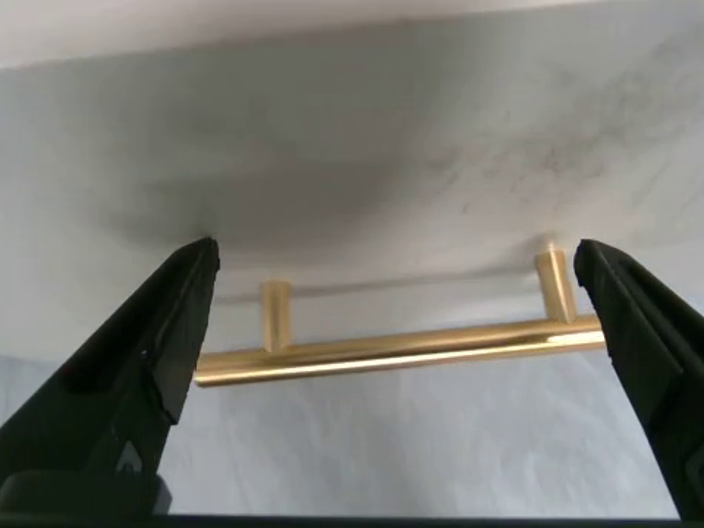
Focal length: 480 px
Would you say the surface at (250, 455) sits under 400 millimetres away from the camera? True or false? True
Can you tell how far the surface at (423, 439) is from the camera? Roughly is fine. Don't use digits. Two hundred twenty-nine millimetres
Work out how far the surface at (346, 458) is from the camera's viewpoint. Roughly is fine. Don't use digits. Two hundred twenty-nine millimetres
